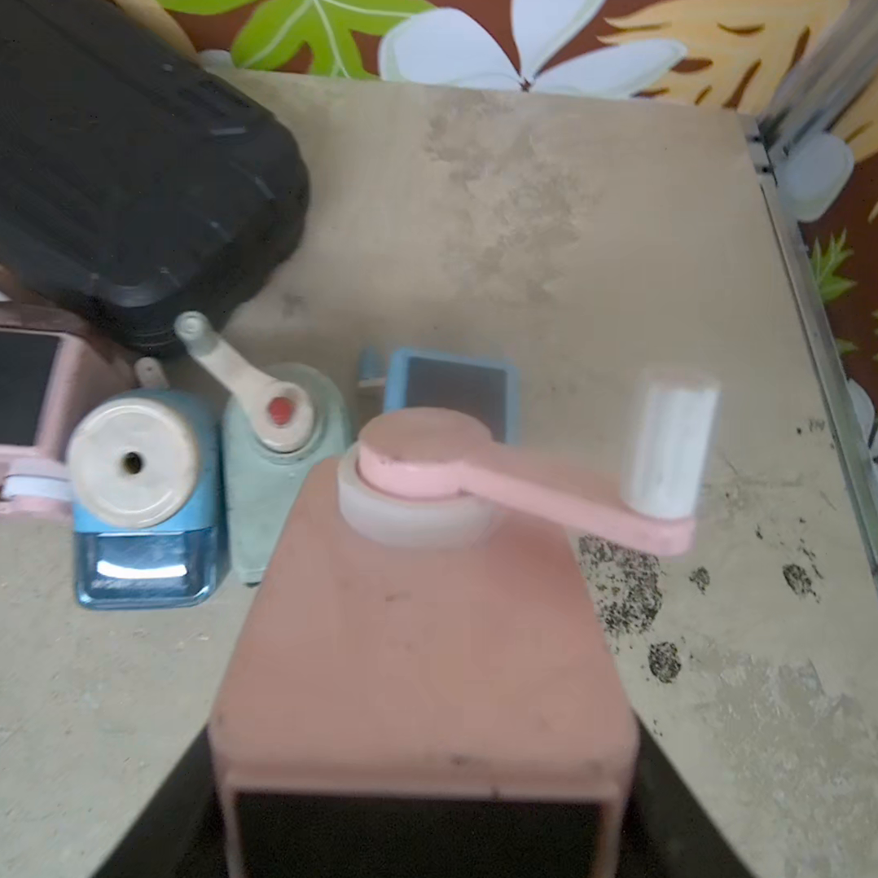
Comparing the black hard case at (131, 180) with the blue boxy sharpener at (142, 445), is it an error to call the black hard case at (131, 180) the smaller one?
Yes.
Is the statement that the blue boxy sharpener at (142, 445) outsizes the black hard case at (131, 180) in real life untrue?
Yes.
